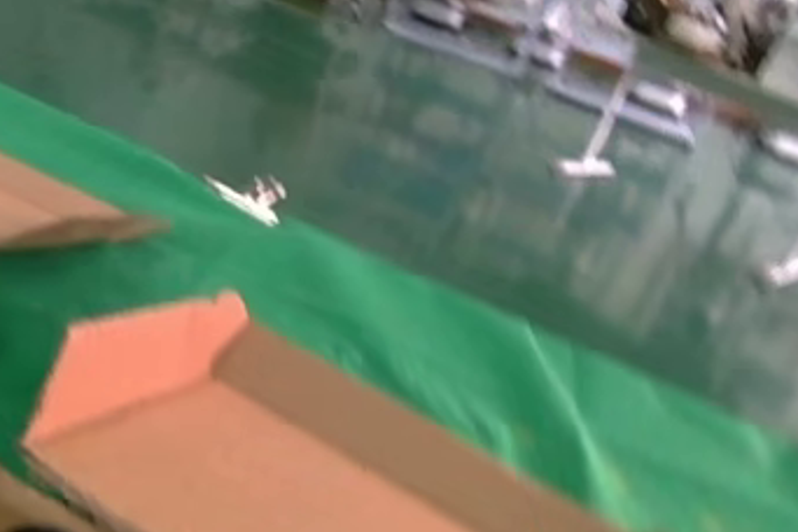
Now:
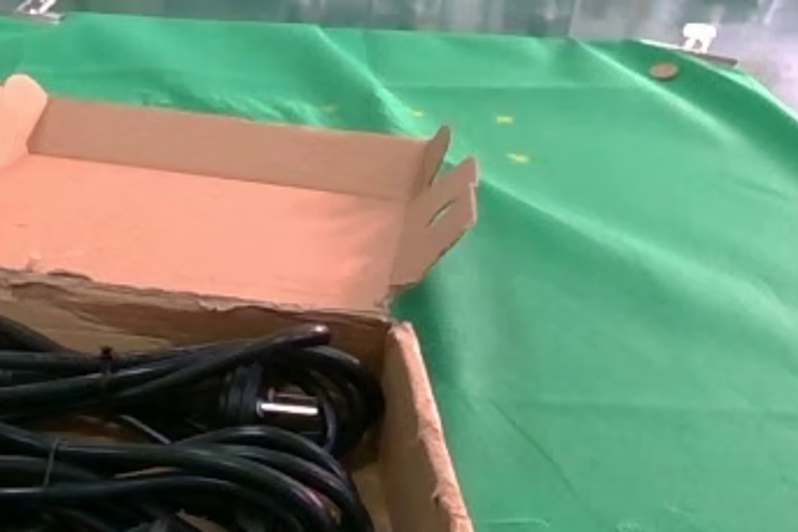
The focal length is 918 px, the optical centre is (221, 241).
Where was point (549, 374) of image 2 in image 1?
out of view
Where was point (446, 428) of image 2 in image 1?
out of view
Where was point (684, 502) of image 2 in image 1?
out of view
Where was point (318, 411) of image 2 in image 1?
out of view
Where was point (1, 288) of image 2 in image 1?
out of view
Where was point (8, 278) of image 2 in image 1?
out of view
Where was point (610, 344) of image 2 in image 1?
out of view
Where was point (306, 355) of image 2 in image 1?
out of view
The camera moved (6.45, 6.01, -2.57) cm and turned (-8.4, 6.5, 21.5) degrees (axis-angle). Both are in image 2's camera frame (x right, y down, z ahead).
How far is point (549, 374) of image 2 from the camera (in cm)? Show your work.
Match in image 1: out of view, so can't triangulate
Estimated depth ≈ 38.2 cm
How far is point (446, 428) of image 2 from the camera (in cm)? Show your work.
Match in image 1: out of view, so can't triangulate
Estimated depth ≈ 35.6 cm
